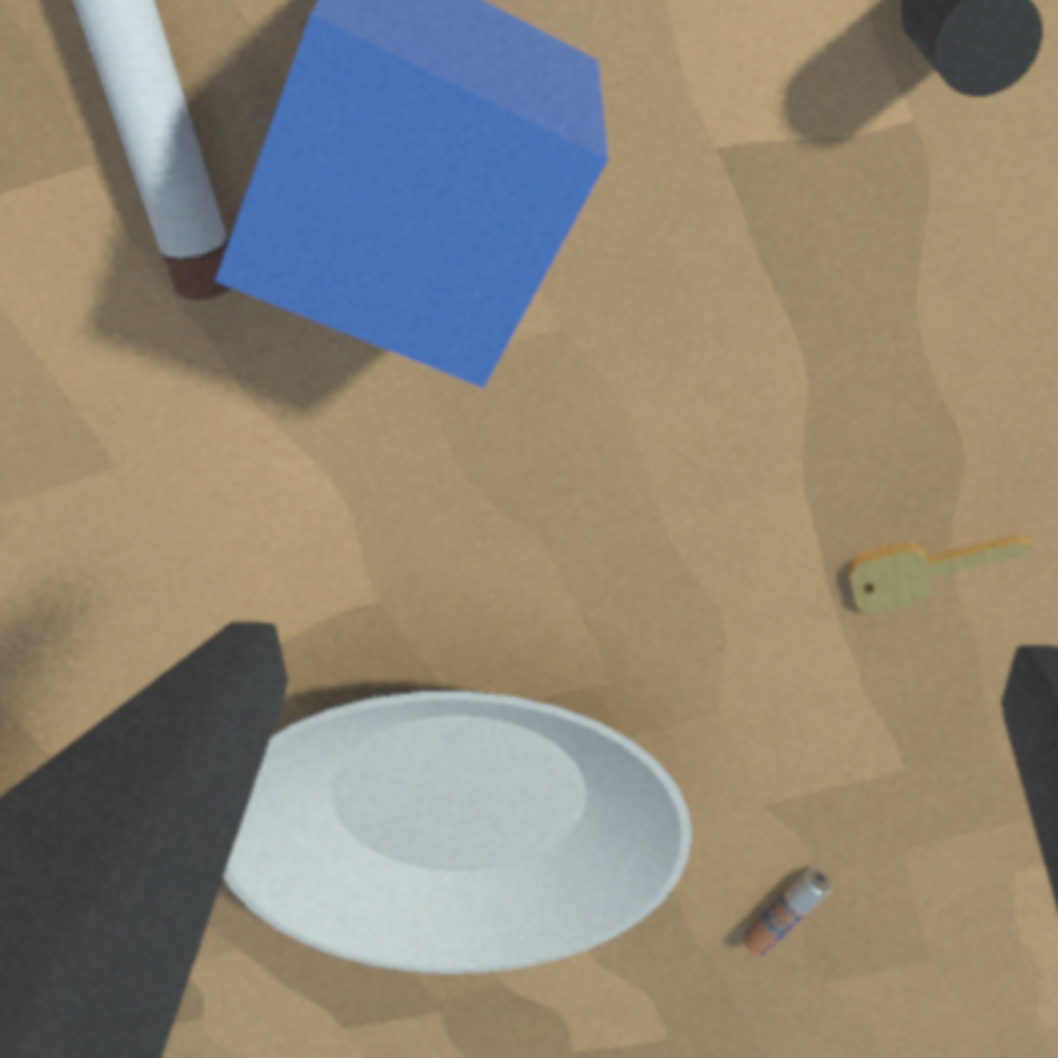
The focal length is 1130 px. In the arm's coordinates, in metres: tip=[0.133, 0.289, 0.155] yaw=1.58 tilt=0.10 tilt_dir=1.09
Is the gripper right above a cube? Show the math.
Cube: at (419, 168)
Where the gripper would land: (590, 33)
Error right in the picture ≈ -0.029 m
Error up in the picture ≈ -0.006 m
Picture right, in the arm's axes = (cos(yaw), sin(yaw)) = (cos(1.58), sin(1.58)) = (-0.009, 1.000)
Picture up, in the arm's axes = (-sin(yaw), cos(yaw)) = (-1.000, -0.009)
Move = error right × picture right + error up × picture up = -0.029 × (-0.009, 1.000) + (-0.006) × (-1.000, -0.009) = (0.006, -0.029) m
Target = tip + move = (0.133, 0.289) + (0.006, -0.029) = (0.139, 0.260) m
Length of the move = √(0.006² + (-0.029)²) = 0.030 m
Lined up (within 0.02 m)? 0.030 ≥ 0.02, so no
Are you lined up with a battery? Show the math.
Battery: at (787, 912)
Where the gripper would land: (590, 33)
Error right in the picture ≈ 0.065 m
Error up in the picture ≈ -0.298 m
Picture right, in the arm's axes = (cos(yaw), sin(yaw)) = (cos(1.58), sin(1.58)) = (-0.009, 1.000)
Picture up, in the arm's axes = (-sin(yaw), cos(yaw)) = (-1.000, -0.009)
Move = error right × picture right + error up × picture up = 0.065 × (-0.009, 1.000) + (-0.298) × (-1.000, -0.009) = (0.297, 0.068) m
Target = tip + move = (0.133, 0.289) + (0.297, 0.068) = (0.430, 0.357) m
Length of the move = √(0.297² + 0.068²) = 0.305 m
Lined up (within 0.02 m)? 0.305 ≥ 0.02, so no
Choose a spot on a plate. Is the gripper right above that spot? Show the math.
Plate: at (456, 832)
Where the gripper would land: (590, 33)
Error right in the picture ≈ -0.046 m
Error up in the picture ≈ -0.251 m
Picture right, in the arm's axes = (cos(yaw), sin(yaw)) = (cos(1.58), sin(1.58)) = (-0.009, 1.000)
Picture up, in the arm's axes = (-sin(yaw), cos(yaw)) = (-1.000, -0.009)
Move = error right × picture right + error up × picture up = -0.046 × (-0.009, 1.000) + (-0.251) × (-1.000, -0.009) = (0.251, -0.044) m
Target = tip + move = (0.133, 0.289) + (0.251, -0.044) = (0.384, 0.245) m
Length of the move = √(0.251² + (-0.044)²) = 0.255 m
Lined up (within 0.02 m)? 0.255 ≥ 0.02, so no
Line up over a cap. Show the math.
Cap: at (972, 23)
Where the gripper would land: (590, 33)
Error right in the picture ≈ 0.065 m
Error up in the picture ≈ 0.009 m
Picture right, in the arm's axes = (cos(yaw), sin(yaw)) = (cos(1.58), sin(1.58)) = (-0.009, 1.000)
Picture up, in the arm's axes = (-sin(yaw), cos(yaw)) = (-1.000, -0.009)
Move = error right × picture right + error up × picture up = 0.065 × (-0.009, 1.000) + 0.009 × (-1.000, -0.009) = (-0.010, 0.065) m
Target = tip + move = (0.133, 0.289) + (-0.010, 0.065) = (0.123, 0.354) m
Length of the move = √((-0.010)² + 0.065²) = 0.066 m
Lined up before moving (within 0.02 m)? 0.066 ≥ 0.02, so no
